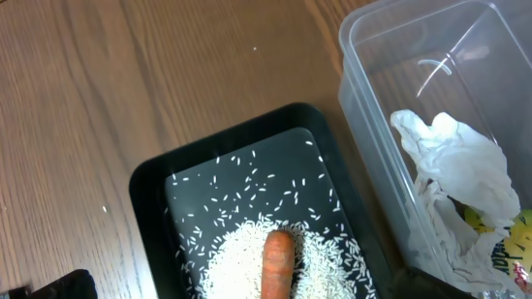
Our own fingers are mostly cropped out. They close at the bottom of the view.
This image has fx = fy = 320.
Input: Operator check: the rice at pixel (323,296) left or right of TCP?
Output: right
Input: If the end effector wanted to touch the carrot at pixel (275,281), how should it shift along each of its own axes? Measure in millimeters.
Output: right by 29 mm, down by 125 mm and forward by 128 mm
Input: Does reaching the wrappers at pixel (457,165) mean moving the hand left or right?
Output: right
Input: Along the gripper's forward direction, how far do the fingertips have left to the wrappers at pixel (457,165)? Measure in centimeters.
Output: 16.1 cm
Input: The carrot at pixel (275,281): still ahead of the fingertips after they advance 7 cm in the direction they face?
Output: yep
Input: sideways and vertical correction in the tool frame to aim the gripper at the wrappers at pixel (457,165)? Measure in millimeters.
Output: right by 176 mm and down by 33 mm
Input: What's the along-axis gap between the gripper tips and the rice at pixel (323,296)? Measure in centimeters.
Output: 13.3 cm
